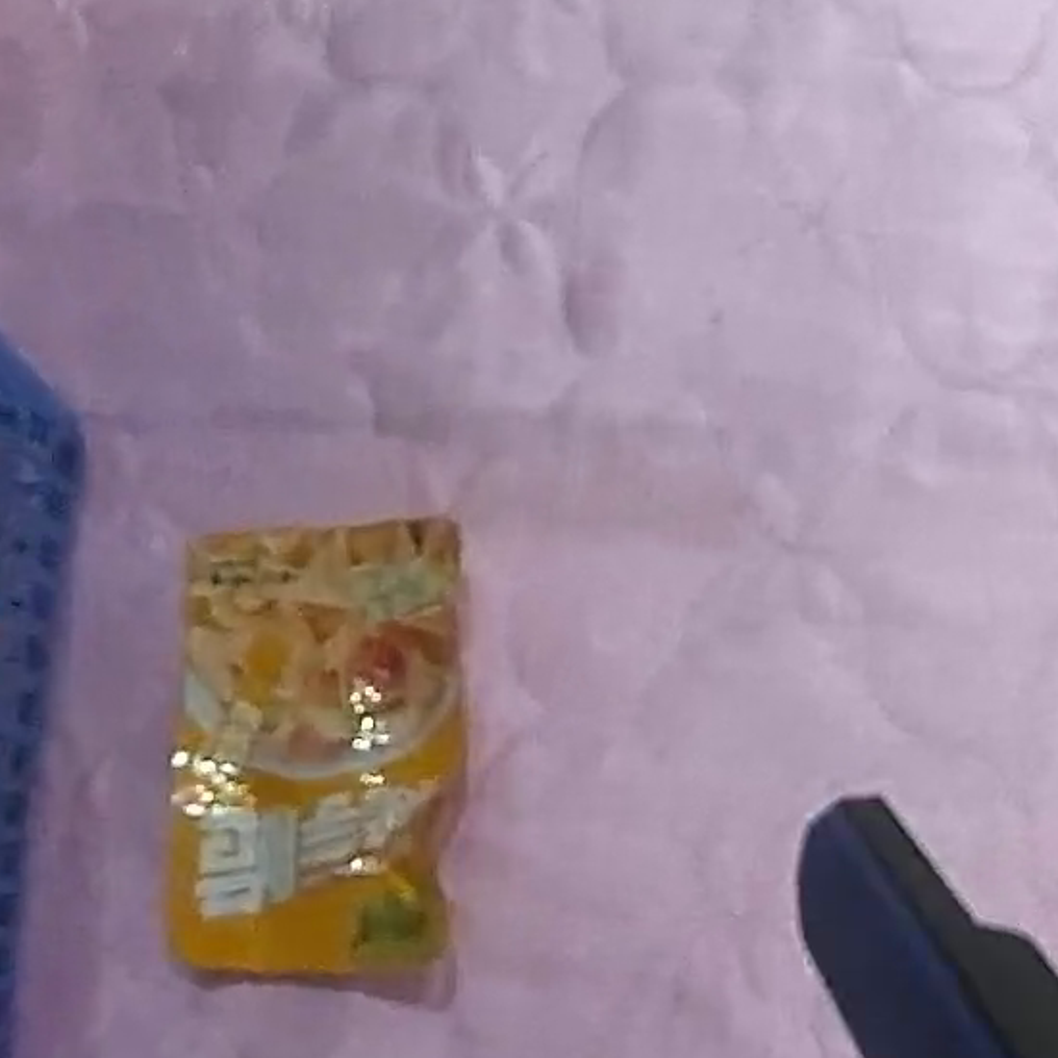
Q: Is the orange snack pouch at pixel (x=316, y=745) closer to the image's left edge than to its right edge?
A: yes
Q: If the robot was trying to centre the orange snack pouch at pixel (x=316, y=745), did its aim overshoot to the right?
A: yes
